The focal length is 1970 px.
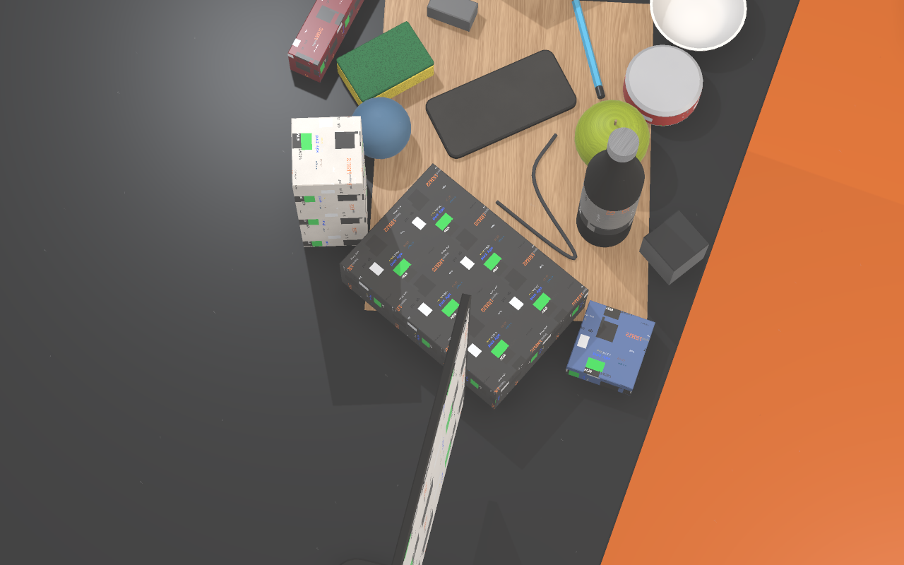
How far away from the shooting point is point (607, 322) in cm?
207.3

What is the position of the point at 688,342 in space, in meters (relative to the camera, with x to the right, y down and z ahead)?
(0.354, 0.089, 2.958)

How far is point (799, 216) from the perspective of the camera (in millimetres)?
3021

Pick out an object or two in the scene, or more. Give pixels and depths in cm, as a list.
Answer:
- sponge (385,65): 215.3 cm
- cube (674,247): 207.6 cm

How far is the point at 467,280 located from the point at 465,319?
0.39m

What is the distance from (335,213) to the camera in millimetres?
2026

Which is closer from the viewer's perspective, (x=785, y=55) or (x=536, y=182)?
(x=536, y=182)

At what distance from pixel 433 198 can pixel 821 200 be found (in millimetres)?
1120

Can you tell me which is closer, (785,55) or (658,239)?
(658,239)

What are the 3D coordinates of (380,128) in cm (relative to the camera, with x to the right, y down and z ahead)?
(-7.6, -16.3, 209.8)

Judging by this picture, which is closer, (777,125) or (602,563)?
(602,563)

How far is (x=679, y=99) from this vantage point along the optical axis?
2.14 metres

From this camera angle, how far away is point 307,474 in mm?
2049

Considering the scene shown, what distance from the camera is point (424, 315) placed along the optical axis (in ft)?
6.68

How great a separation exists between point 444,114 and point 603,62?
0.619 ft

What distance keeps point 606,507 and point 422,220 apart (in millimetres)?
354

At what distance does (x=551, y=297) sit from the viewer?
2043 mm

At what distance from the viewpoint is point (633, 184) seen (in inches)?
78.02
